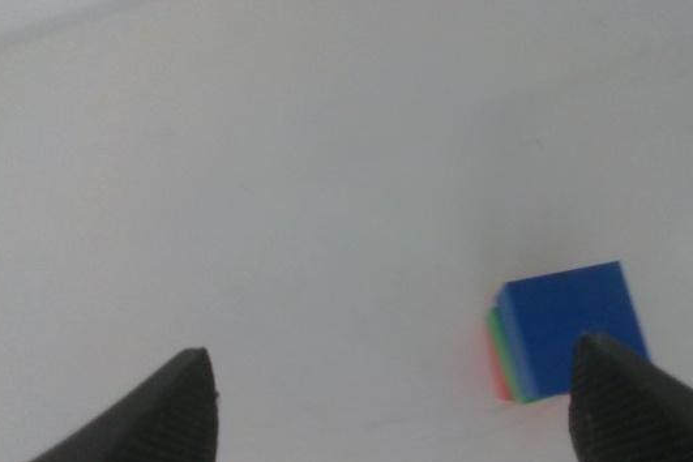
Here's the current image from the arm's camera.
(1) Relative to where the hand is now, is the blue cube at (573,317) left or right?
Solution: Right.
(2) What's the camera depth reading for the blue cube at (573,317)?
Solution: 0.251 m.
